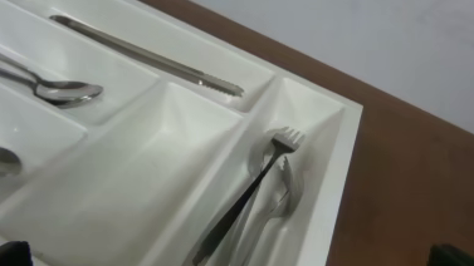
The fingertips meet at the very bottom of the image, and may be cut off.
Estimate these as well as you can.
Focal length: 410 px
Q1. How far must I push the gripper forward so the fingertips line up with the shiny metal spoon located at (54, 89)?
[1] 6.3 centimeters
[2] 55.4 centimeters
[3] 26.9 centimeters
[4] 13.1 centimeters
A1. [3]

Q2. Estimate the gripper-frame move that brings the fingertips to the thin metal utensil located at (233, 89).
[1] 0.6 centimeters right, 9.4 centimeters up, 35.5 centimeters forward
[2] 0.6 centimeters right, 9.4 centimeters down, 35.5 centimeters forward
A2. [2]

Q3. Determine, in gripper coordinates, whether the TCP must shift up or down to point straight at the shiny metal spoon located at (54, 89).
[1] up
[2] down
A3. [2]

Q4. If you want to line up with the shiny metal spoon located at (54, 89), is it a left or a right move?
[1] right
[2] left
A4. [2]

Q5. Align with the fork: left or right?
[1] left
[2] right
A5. [2]

